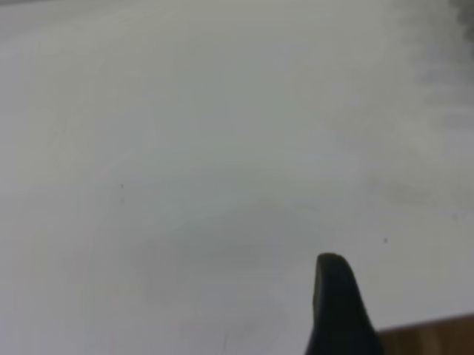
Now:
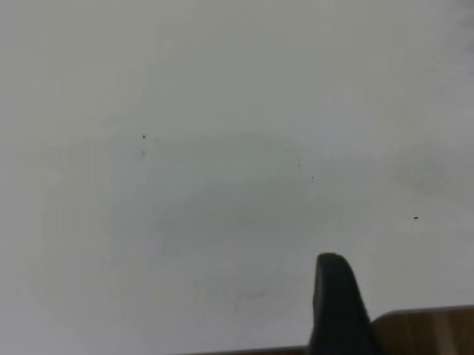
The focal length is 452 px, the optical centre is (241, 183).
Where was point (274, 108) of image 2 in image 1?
[239, 149]
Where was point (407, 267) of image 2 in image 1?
[377, 290]
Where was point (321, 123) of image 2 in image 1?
[284, 160]
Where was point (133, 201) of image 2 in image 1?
[109, 250]
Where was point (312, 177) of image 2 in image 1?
[280, 212]
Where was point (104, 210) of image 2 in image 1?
[80, 262]
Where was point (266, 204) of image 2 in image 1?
[239, 241]
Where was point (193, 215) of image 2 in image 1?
[169, 259]
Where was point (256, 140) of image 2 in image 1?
[225, 180]
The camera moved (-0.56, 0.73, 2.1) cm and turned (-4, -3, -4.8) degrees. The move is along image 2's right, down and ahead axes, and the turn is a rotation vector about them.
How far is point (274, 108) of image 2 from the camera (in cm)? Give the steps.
In image 1: (239, 149)
Lens distortion: small
Corrected for the turn = (239, 149) rotated by (4, 3, 4.8) degrees = (267, 118)
Parallax in y = 118 − 108 = 10 px
Pixels from centre = 118 − 183 = -65 px
Depth = (focal length × move down − pixels from centre × move ahead) ÷ parallax = (452 × 0.73 − (-65) × 2.1) ÷ 10 = (329.96 − (-136.5)) ÷ 10 = 466.46 ÷ 10 = 46.6 cm
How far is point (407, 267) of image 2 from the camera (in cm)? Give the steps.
In image 1: (377, 290)
Lens distortion: small
Corrected for the turn = (377, 290) rotated by (4, 3, 4.8) degrees = (393, 271)
Parallax in x = 393 − 407 = -14 px
Pixels from centre = 393 − 241 = 152 px
Depth = (focal length × move right − pixels from centre × move ahead) ÷ parallax = (452 × (-0.56) − 152 × 2.1) ÷ (-14) = (-253.12 − 319.2) ÷ (-14) = -572.32 ÷ (-14) = 40.9 cm
